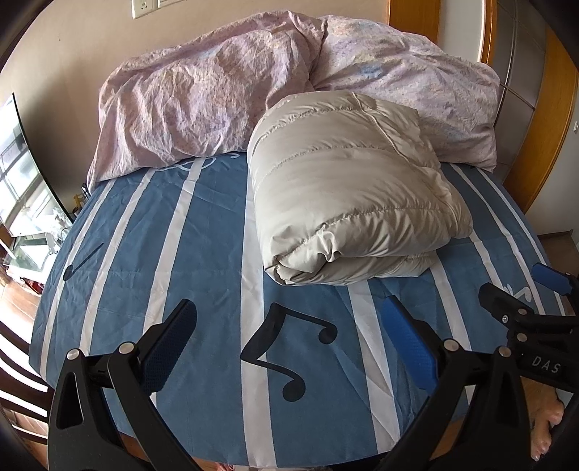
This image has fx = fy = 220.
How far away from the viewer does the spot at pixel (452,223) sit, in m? The spot at pixel (452,223) sits about 0.21 m away.
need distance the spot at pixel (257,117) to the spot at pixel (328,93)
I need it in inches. 7 in
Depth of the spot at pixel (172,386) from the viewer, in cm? About 18 cm from the camera.
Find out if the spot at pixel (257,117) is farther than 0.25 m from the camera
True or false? True
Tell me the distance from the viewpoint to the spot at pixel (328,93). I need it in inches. Around 12 in.
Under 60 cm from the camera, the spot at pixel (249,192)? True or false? True
